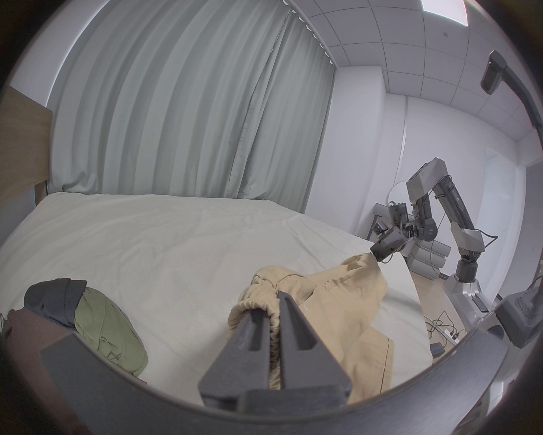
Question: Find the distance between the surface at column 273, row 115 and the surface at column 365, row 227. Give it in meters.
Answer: 2.24

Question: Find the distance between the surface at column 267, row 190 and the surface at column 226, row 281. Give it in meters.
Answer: 1.42

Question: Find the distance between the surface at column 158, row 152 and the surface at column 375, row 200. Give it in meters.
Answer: 2.91

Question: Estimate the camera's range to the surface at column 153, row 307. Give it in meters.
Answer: 0.19

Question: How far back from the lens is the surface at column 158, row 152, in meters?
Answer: 0.79

